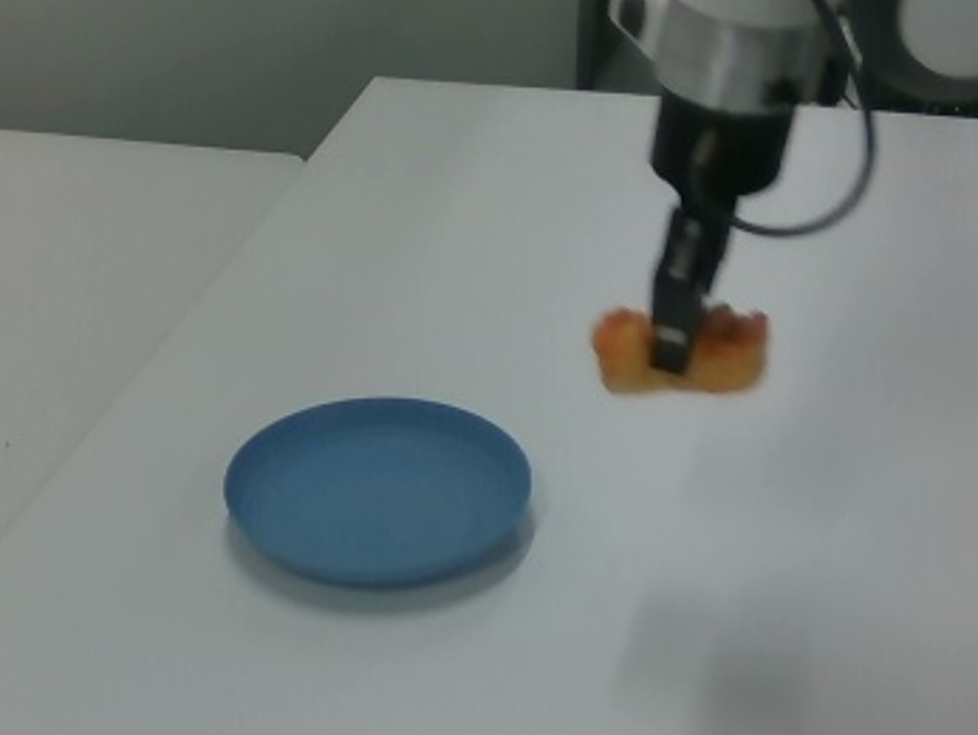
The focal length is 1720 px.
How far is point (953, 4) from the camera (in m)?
0.769
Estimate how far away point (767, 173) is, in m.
0.950
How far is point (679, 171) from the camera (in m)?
0.954
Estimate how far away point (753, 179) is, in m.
0.948
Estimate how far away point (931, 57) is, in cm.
78.8
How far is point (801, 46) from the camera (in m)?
0.892
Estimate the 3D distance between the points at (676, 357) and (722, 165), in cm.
13.8
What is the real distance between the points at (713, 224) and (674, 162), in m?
0.042
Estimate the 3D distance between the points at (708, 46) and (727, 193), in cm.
8.9
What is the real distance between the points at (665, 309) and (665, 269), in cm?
4.8
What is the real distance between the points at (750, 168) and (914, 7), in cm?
17.2
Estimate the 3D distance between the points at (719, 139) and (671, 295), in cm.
9.2
